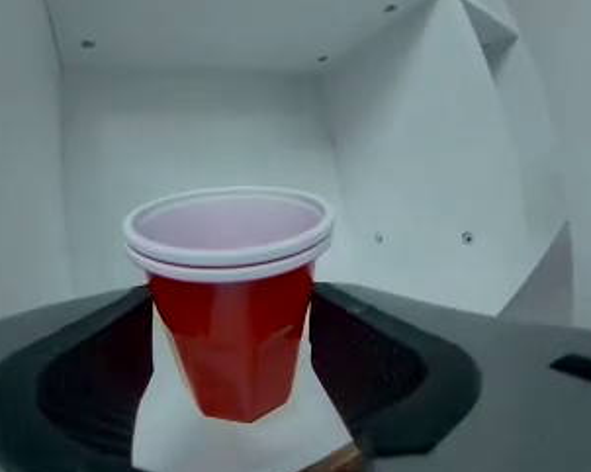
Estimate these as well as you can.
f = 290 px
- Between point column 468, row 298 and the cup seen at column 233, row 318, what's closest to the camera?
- the cup seen at column 233, row 318
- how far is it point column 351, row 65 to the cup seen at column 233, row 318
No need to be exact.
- 41 centimeters
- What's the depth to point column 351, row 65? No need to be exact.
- 38 centimeters
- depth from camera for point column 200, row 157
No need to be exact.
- 34 centimeters
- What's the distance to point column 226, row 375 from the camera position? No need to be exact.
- 10 centimeters
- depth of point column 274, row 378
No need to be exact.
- 11 centimeters
